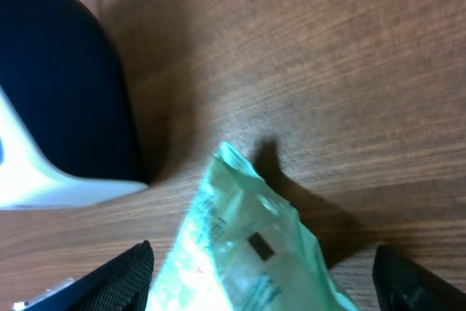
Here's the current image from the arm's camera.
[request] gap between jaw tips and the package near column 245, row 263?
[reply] I'd put it at 1.2 cm.
